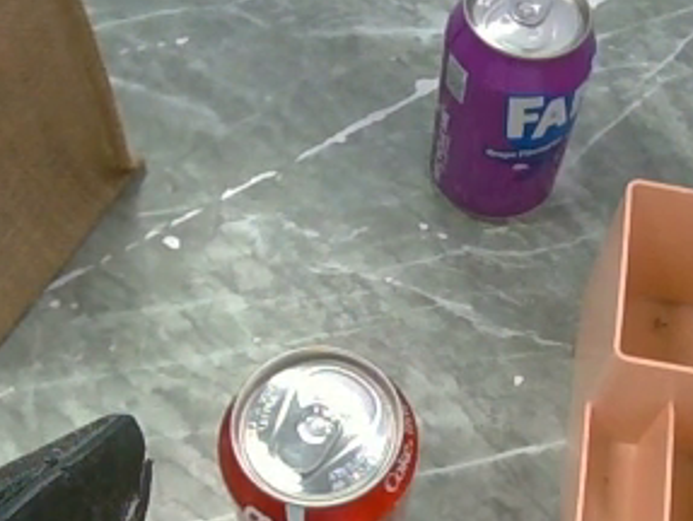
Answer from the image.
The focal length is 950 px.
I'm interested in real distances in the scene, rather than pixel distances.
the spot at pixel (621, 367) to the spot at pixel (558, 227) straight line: 14.0 cm
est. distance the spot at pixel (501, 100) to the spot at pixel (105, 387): 21.3 cm
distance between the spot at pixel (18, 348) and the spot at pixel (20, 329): 1.0 cm
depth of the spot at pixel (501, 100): 39.7 cm
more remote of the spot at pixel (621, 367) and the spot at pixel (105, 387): The spot at pixel (105, 387)
